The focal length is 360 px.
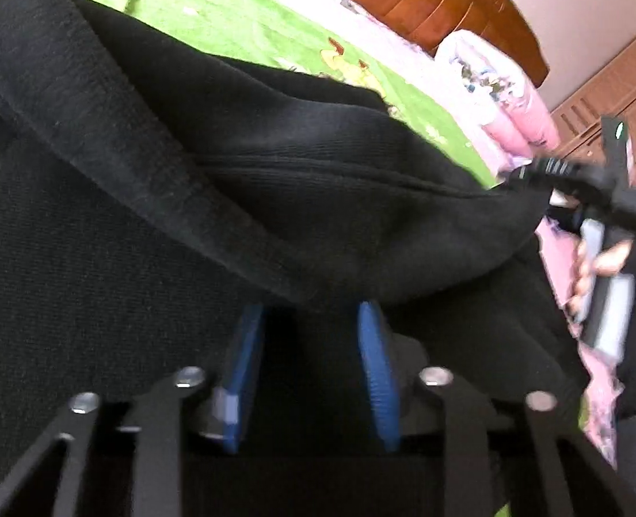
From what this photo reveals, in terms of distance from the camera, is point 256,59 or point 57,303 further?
point 256,59

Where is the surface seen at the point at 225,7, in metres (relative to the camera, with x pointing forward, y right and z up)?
(0.275, -0.091, 0.242)

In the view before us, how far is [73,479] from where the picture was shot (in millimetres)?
42

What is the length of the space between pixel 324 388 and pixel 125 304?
0.079 meters

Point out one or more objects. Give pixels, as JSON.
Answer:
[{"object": "black pants", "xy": [97, 167]}]

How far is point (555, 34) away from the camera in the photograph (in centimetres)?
165.4

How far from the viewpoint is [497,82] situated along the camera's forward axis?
1227mm

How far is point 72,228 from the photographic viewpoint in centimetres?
10.1

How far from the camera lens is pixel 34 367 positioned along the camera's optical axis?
0.253ft

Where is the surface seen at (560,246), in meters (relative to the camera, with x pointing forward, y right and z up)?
(1.279, 1.044, 0.025)

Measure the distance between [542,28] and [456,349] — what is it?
2.498m

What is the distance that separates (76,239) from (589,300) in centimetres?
32.6

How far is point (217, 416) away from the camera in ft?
0.231

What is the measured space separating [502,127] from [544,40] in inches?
47.07

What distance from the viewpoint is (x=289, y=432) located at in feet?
0.383

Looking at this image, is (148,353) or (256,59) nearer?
(148,353)

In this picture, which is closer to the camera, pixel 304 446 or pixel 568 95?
pixel 304 446

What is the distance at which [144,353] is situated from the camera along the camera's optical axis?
0.101 meters
